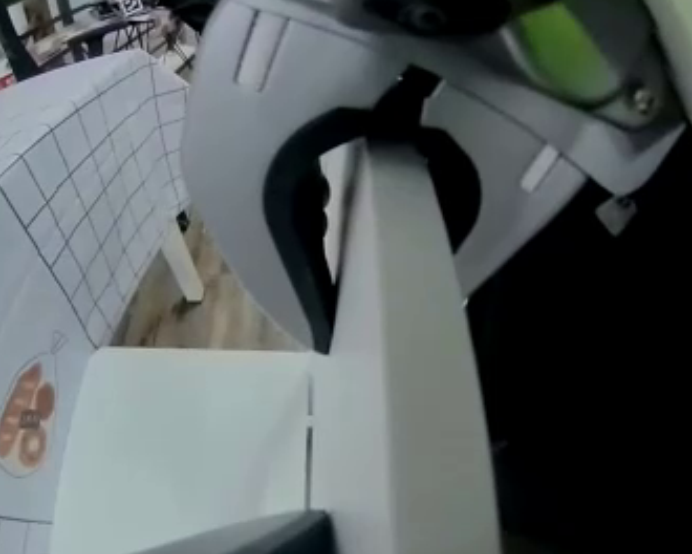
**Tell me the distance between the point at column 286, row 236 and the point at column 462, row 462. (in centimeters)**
about 6.9cm

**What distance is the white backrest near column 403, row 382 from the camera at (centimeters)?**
about 6.7cm

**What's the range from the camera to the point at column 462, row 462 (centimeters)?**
about 5.6cm

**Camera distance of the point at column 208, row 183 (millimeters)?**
about 74mm

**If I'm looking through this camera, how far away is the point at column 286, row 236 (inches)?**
about 3.3in

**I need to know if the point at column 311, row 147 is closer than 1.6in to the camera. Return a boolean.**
false

